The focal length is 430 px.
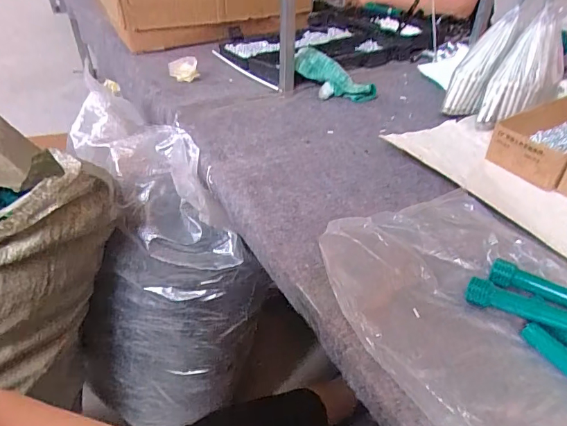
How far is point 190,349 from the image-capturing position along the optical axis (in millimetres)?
705

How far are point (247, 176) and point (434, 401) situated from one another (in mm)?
350

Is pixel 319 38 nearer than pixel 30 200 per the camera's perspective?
No

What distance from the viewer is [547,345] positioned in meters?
0.355

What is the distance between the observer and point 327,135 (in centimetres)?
67.1

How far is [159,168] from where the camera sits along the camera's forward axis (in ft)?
2.174

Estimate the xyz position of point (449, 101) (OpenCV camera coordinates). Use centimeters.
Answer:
(27.1, -18.2, 70.2)

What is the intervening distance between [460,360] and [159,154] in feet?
1.656

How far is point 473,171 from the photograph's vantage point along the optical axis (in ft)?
1.895

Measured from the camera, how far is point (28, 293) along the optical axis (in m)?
0.532

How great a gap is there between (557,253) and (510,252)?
0.052 m

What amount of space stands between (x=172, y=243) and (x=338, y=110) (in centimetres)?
35.9

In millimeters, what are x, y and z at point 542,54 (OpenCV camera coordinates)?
(391, -239, 650)

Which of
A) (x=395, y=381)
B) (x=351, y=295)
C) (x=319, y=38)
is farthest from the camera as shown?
(x=319, y=38)

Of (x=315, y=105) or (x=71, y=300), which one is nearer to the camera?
(x=71, y=300)

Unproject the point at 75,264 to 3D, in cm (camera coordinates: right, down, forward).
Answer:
(-27.9, 6.9, 57.7)

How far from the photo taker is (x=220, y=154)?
2.041 feet

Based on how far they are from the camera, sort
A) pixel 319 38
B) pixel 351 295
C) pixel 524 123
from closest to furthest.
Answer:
pixel 351 295, pixel 524 123, pixel 319 38

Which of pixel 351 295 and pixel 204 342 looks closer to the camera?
pixel 351 295

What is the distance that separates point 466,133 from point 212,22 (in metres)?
0.674

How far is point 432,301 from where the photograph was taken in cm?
40.0

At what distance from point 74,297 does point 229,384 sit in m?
0.295

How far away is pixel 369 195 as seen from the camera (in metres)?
0.543
